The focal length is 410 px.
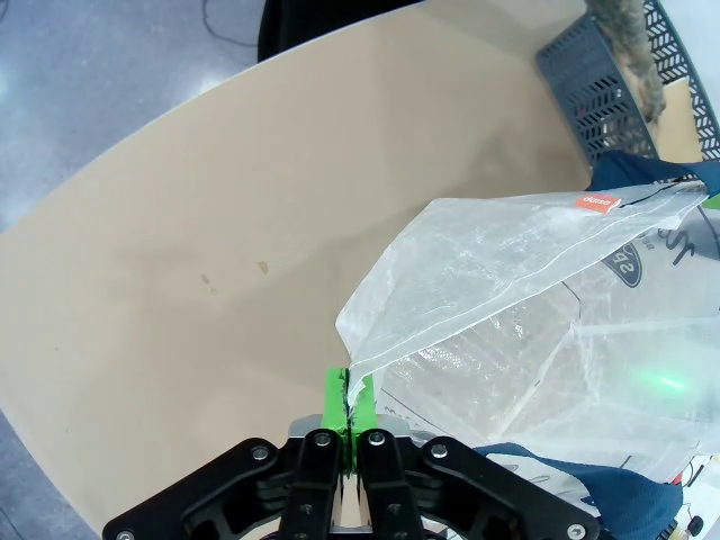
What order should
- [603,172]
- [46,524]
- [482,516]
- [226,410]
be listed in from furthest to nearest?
[46,524]
[226,410]
[603,172]
[482,516]

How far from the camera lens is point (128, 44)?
1.043m

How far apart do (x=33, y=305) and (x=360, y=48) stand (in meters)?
0.441

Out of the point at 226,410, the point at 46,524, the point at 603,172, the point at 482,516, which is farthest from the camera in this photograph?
the point at 46,524

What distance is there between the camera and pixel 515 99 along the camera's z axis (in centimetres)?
42.8

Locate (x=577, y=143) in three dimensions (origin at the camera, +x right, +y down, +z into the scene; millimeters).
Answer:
(285, -170, 440)

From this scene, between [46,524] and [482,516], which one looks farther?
[46,524]

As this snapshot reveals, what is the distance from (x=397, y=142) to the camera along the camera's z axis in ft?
1.344

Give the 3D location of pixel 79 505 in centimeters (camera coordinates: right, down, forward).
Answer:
(-31.3, 26.2, 34.3)

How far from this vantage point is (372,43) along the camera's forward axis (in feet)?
1.276

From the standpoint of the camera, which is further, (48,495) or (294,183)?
(48,495)

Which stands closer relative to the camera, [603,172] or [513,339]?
[603,172]

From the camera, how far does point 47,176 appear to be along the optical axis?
3.306ft

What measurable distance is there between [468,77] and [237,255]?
321 mm

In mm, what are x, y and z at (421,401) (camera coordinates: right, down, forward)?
(71, 123, 394)

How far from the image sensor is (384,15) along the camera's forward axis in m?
0.386

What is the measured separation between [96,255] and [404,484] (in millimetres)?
385

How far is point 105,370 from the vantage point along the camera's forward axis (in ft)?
1.172

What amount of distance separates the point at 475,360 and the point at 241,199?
0.939 feet

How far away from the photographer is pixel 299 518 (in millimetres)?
74

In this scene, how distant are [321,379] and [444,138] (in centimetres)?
28.7

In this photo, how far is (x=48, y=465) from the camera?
335 mm

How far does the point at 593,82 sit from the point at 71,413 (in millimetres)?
667
